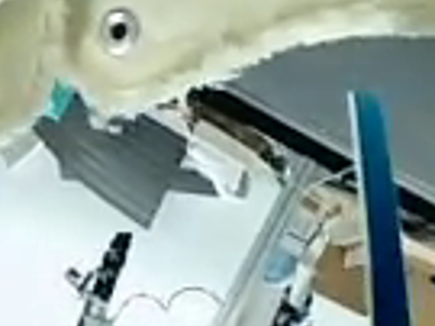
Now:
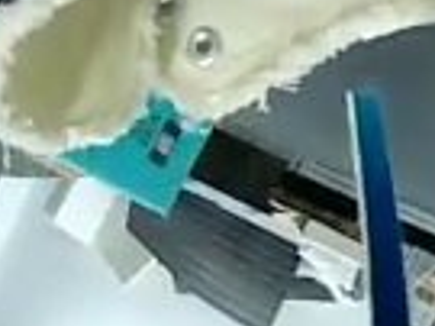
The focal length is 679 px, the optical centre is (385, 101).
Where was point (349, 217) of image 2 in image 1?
[240, 121]
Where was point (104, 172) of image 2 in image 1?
out of view
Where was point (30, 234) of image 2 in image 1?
out of view
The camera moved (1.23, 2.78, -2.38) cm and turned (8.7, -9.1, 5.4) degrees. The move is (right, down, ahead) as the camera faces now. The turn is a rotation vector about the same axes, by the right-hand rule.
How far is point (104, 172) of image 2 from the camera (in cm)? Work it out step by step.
Same point in image 1: out of view, so can't triangulate
Depth by eye ~ 60.1 cm
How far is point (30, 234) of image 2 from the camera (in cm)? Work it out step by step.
Same point in image 1: out of view, so can't triangulate
Depth by eye ~ 360.1 cm
